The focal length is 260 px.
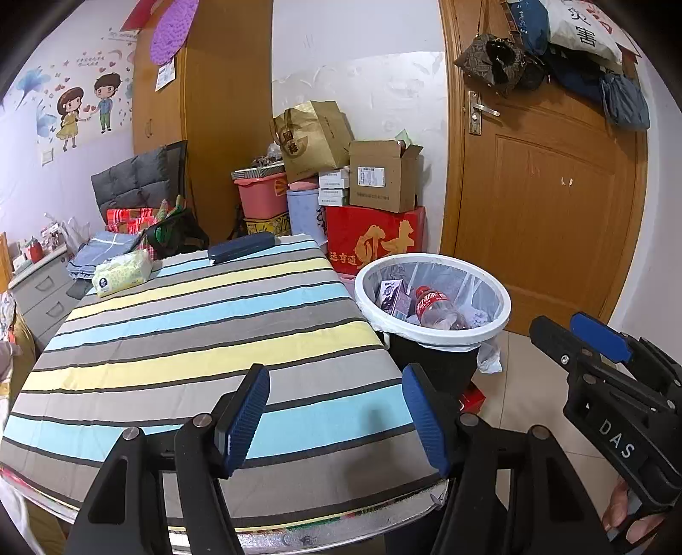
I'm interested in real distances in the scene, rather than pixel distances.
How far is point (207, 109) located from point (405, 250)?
104.8 cm

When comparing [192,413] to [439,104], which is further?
[439,104]

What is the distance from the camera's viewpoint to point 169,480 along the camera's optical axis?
0.13 m

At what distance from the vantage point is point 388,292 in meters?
0.42

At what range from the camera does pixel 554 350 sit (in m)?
0.10

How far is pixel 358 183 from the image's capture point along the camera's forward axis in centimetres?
93.1

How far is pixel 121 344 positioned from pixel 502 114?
1.18 metres

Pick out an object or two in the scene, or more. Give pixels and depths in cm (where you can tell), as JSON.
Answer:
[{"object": "dark blue case", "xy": [241, 248], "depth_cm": 49.2}, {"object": "wooden door", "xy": [546, 214], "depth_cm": 69.8}, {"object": "tissue pack", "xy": [122, 273], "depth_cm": 38.7}, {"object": "striped table", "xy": [192, 325], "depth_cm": 30.7}, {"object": "pink tub", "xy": [262, 199], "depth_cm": 106.3}, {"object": "clear plastic bottle", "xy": [437, 310]}]

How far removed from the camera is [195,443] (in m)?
0.06

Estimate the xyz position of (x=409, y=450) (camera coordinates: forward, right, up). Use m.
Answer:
(0.167, 0.053, -0.112)

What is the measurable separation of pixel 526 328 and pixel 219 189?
4.988ft

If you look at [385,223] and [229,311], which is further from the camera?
[385,223]

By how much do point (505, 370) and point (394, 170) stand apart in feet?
2.73

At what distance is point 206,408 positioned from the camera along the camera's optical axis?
20.0 cm

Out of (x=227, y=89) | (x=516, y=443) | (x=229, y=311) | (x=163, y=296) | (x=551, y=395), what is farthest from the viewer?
(x=227, y=89)

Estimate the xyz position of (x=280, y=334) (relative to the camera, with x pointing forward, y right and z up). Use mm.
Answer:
(291, -65, -39)

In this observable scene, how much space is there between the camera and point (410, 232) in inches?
36.34

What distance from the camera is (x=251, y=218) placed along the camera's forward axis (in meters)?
1.15
